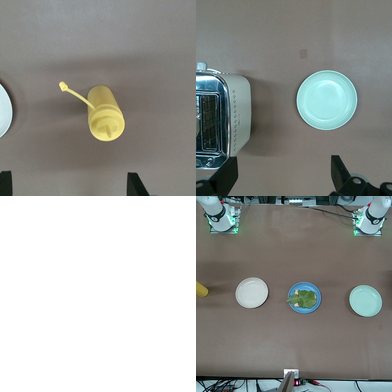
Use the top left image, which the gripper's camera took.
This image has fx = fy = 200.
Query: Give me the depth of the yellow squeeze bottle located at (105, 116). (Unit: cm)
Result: 33.3
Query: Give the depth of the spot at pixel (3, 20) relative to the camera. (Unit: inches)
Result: 16.7
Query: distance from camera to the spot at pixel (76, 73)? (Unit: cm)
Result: 47.3
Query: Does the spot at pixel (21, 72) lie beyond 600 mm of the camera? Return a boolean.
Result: False
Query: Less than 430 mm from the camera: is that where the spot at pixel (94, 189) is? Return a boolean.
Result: False
